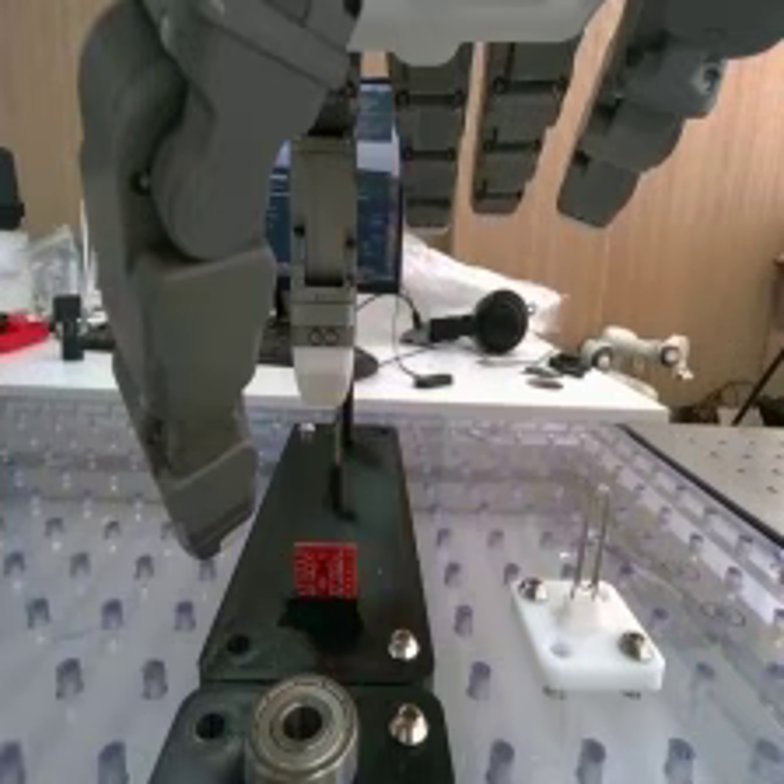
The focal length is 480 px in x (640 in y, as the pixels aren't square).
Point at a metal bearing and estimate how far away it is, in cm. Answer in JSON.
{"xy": [306, 729], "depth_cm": 10.5}
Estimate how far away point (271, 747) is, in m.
0.096
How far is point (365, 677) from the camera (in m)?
0.136
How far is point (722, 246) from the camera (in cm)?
276.9
